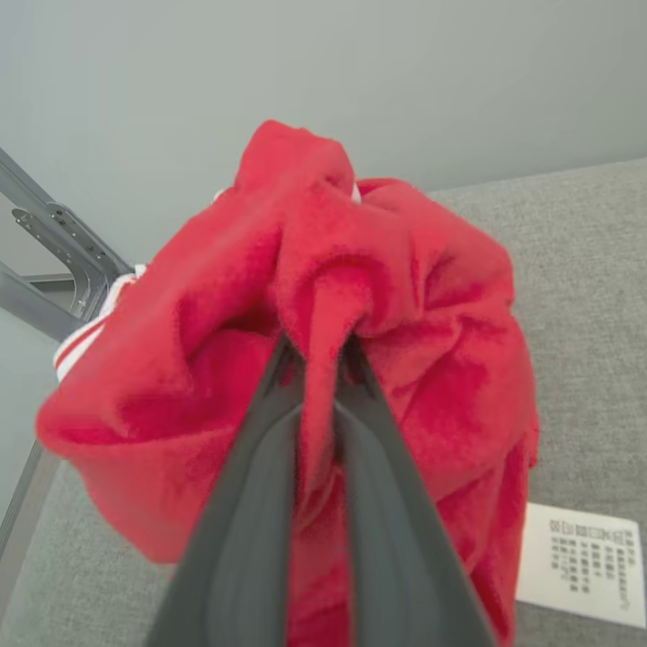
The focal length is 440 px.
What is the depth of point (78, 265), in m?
0.689
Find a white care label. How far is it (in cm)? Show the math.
Location: (582, 562)
Endpoints: (578, 614), (596, 514)
Span in the image = √((596 − 578)² + (614 − 514)²) = 102 px
True span ≈ 2.6 cm
Distance from the camera = focal length × true span / span in the image = 440 × 2.6 / 102 = 11.2 cm
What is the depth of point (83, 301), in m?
0.696
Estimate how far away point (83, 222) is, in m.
0.647
